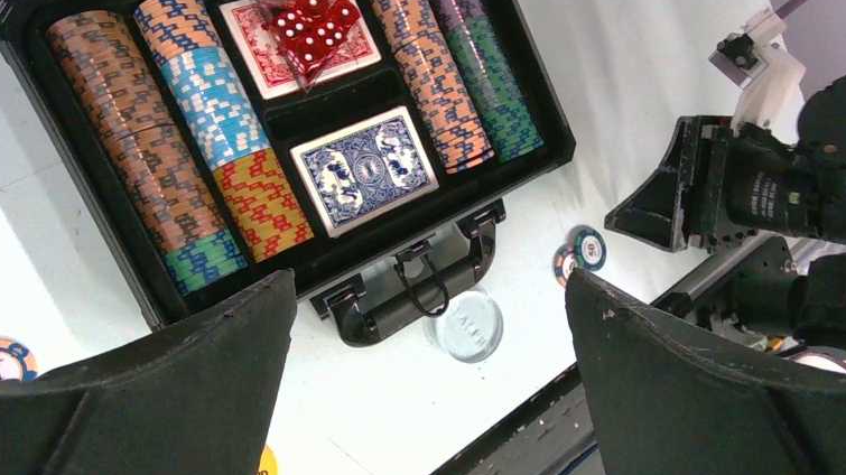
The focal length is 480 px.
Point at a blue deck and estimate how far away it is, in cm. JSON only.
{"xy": [364, 169], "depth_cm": 33.6}
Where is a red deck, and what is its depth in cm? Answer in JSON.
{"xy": [252, 57], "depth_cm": 31.3}
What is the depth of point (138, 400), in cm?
7.0
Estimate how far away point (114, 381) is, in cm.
6.7
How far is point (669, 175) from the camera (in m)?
0.369
